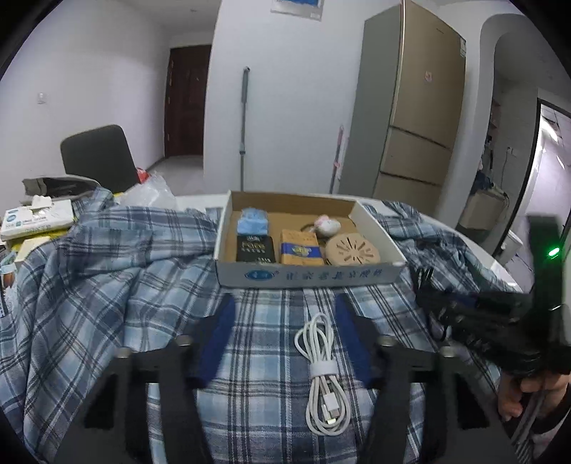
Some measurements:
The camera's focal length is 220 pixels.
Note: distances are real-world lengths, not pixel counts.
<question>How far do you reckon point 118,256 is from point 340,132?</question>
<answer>114 cm</answer>
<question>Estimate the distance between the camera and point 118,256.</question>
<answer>22 cm</answer>
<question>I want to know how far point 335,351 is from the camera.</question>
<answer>19 cm</answer>
